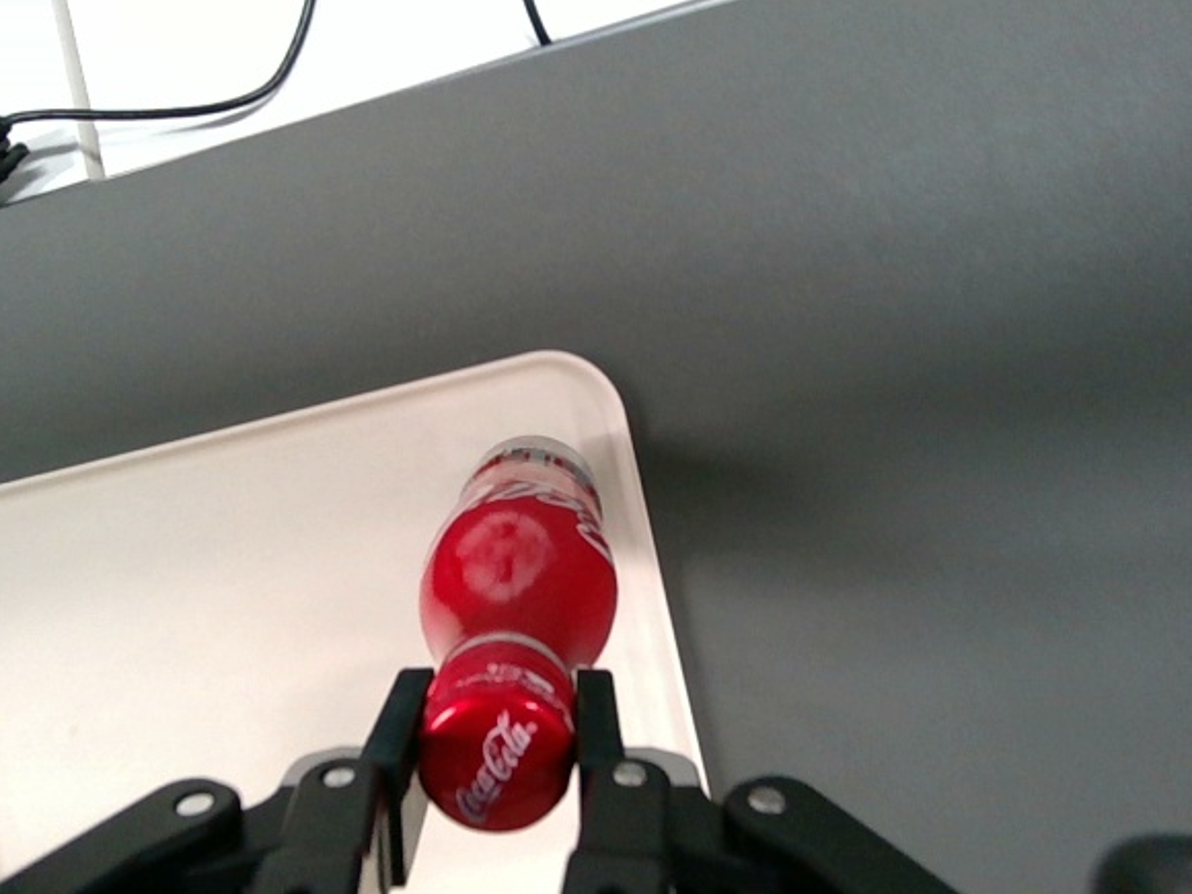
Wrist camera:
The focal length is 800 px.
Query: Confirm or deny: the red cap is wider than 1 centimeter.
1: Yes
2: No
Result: 1
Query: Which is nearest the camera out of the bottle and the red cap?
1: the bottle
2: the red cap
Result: 2
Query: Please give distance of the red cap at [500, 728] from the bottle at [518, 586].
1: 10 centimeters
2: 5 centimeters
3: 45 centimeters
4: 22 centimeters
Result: 2
